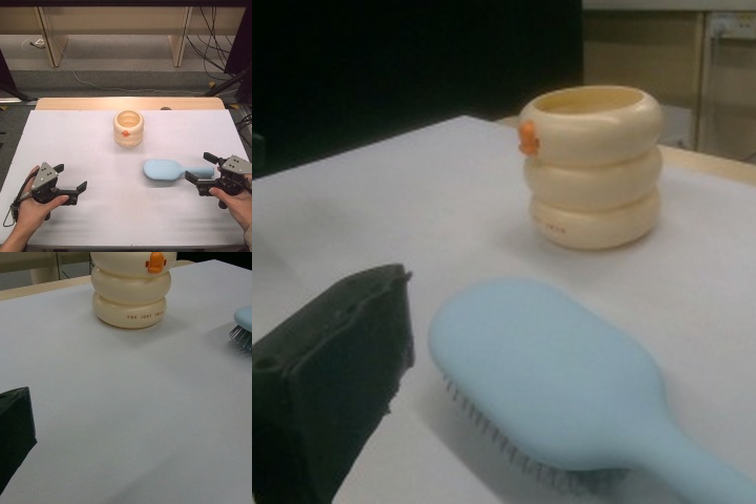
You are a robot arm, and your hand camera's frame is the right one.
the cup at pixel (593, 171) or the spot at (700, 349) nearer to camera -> the spot at (700, 349)
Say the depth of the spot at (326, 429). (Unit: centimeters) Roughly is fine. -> ~7 cm
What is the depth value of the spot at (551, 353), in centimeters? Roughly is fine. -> ~19 cm
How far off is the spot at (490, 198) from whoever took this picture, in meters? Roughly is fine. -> ~0.44 m
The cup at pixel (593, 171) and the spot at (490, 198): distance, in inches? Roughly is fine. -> ~6 in
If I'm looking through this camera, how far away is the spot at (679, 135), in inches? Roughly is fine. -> ~86 in
